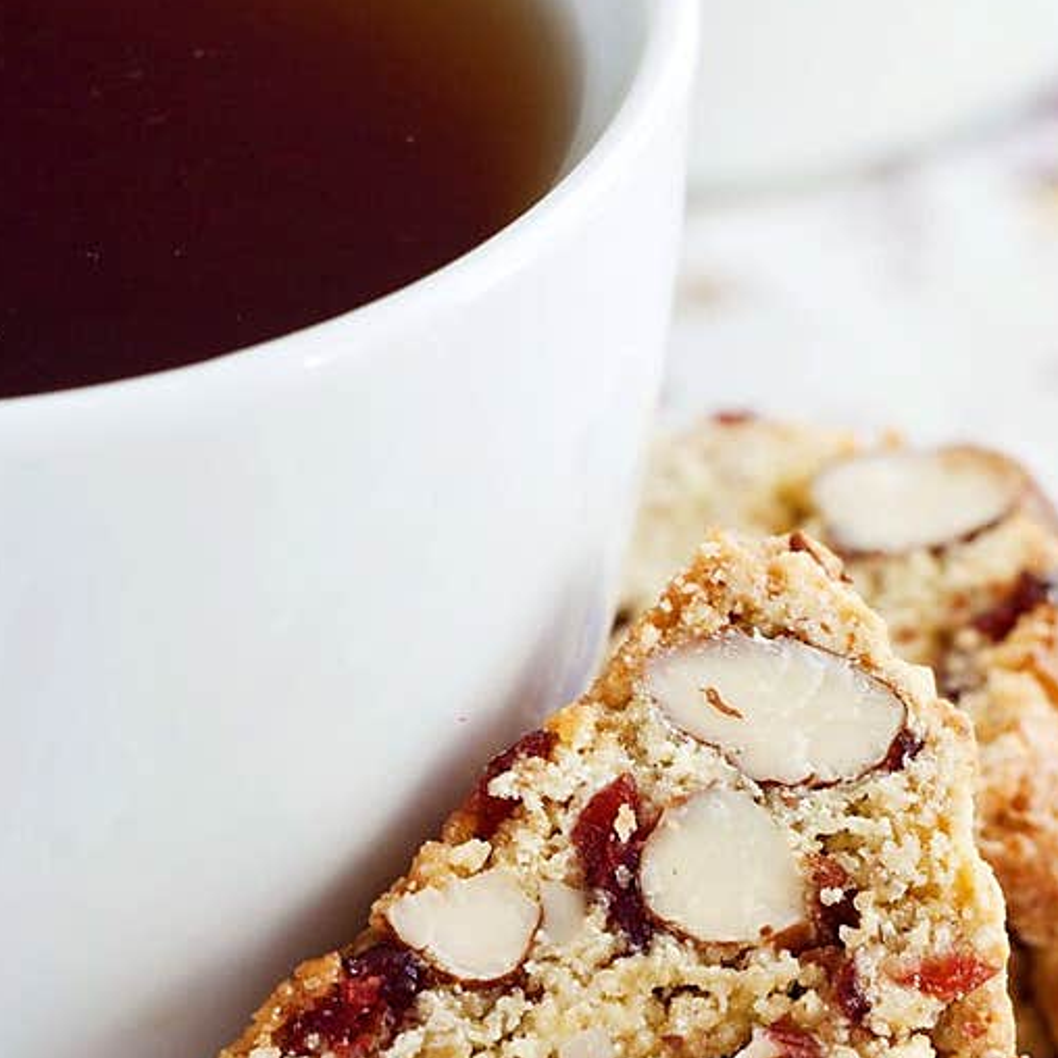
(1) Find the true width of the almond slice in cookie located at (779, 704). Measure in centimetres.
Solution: 0.9 cm, roughly.
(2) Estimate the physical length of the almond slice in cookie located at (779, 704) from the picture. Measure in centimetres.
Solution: 1.7 cm, roughly.
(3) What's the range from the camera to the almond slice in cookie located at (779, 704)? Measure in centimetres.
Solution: Estimated at 32.4 cm.
